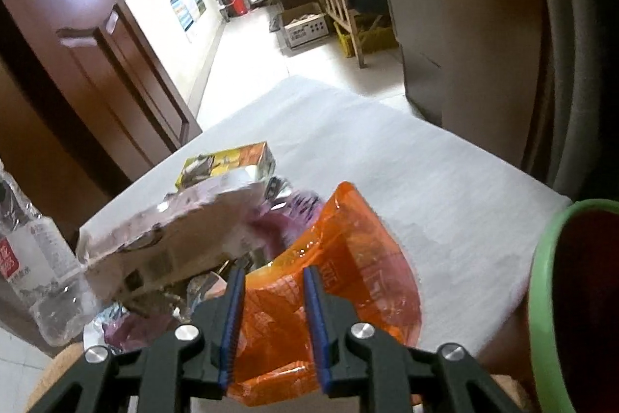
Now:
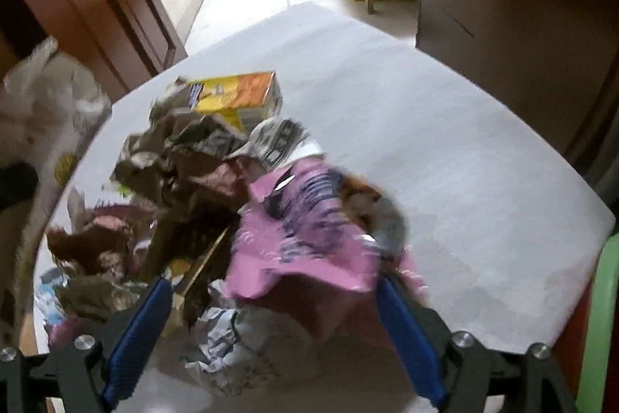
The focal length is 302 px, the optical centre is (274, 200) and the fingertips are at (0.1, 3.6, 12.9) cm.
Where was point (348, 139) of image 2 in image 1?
[330, 181]
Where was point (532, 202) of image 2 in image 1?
[485, 203]
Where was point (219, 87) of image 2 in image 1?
[225, 158]
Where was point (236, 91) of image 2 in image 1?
[238, 160]
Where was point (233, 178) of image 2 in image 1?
[237, 224]
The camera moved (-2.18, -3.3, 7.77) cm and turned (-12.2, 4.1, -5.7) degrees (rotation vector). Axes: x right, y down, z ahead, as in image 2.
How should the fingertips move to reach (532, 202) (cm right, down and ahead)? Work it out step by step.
In image 1: (485, 203)
Lens distortion: too large to triangulate
Estimated depth ≈ 18.1 cm
Right of the camera ≈ 21.3 cm
Down from the camera ≈ 0.2 cm
From the fingertips = (right, down, depth) − fingertips = (21.3, 0.2, 18.1) − (0.1, 3.6, 12.9) = (21.2, -3.4, 5.2) cm
Would closing now pinch that exact spot? no
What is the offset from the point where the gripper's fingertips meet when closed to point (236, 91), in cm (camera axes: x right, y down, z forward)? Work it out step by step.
In image 1: (238, 160)
Lens distortion: too large to triangulate
Estimated depth ≈ 27.3 cm
Right of the camera ≈ -3.7 cm
Down from the camera ≈ -10.4 cm
From the fingertips = (right, down, depth) − fingertips = (-3.7, -10.4, 27.3) − (0.1, 3.6, 12.9) = (-3.8, -14.0, 14.4) cm
Would closing now pinch that exact spot? no
